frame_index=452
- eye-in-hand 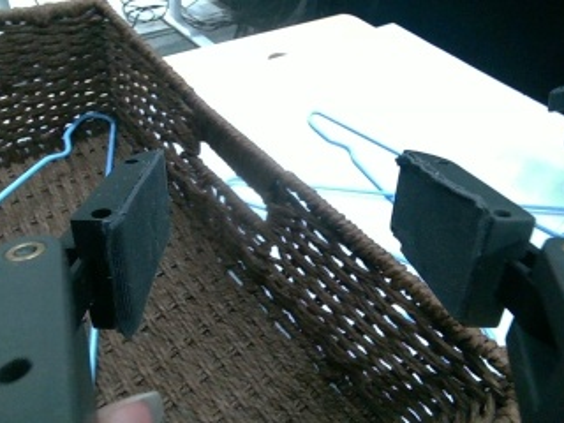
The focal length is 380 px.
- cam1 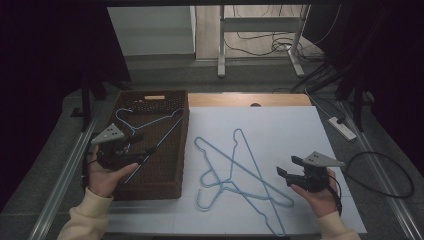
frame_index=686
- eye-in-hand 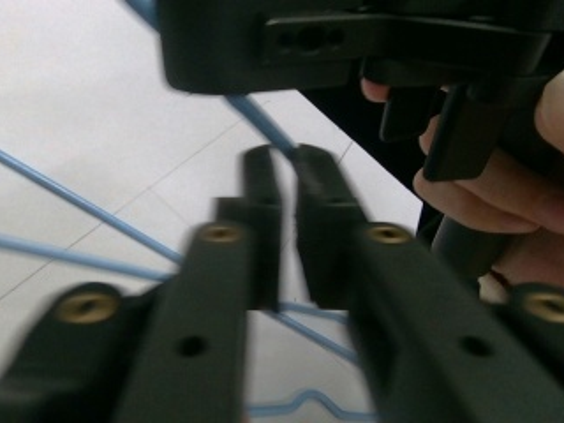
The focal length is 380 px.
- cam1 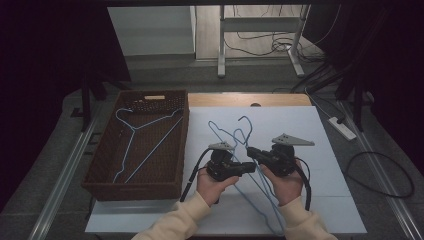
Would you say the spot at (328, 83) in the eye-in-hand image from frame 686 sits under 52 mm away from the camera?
no

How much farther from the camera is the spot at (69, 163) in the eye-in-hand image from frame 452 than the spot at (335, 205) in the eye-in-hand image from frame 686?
243 mm

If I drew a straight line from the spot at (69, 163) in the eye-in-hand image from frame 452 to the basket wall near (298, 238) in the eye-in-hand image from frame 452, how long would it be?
233 mm

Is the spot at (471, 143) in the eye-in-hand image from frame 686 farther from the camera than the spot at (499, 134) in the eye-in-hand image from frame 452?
no

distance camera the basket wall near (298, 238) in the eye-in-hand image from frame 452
228 mm

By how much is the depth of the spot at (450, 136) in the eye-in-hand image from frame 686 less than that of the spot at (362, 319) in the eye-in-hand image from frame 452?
110 mm

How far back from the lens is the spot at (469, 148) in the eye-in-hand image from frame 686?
102 mm

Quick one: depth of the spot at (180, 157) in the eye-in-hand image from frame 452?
289 mm

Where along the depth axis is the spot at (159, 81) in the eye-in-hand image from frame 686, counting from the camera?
296 mm

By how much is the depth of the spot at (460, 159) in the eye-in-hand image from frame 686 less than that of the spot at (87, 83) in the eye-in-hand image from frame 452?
232 mm

